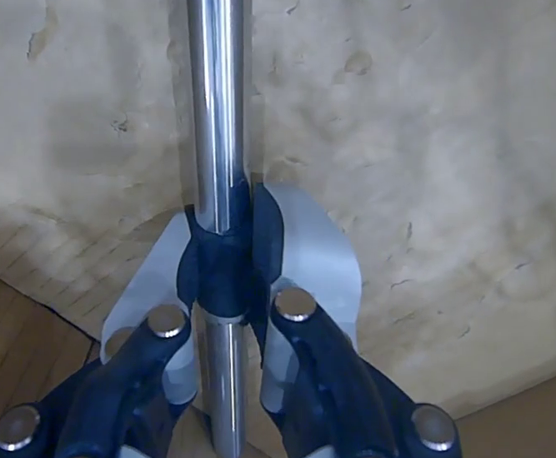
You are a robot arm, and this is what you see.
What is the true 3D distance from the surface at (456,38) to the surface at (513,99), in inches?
1.1 in
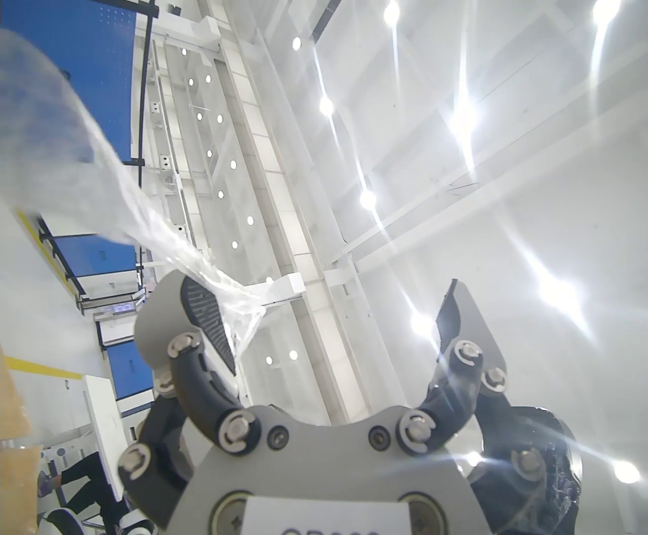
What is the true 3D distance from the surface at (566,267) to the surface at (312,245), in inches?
204.2 in
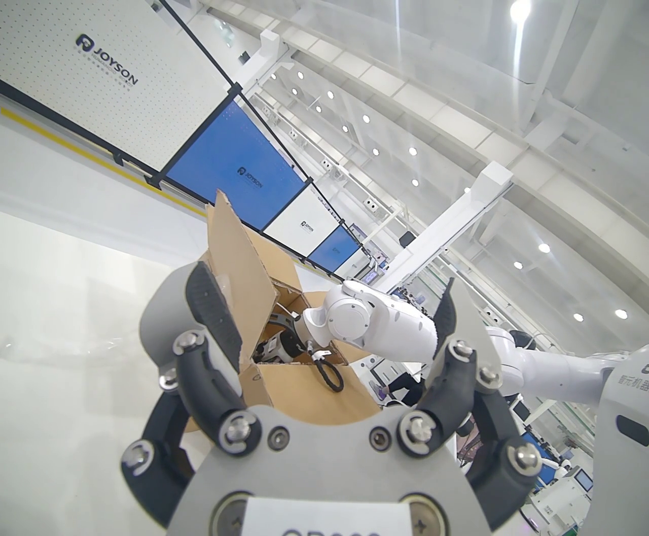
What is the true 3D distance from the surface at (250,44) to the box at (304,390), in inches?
531.9 in
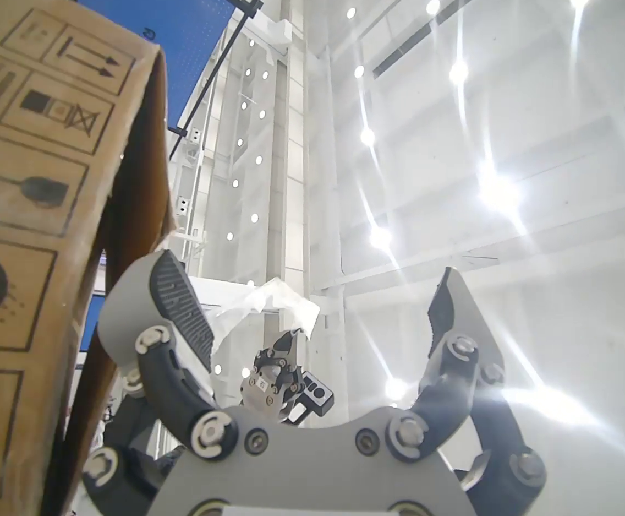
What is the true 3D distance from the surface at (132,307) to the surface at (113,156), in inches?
2.7 in
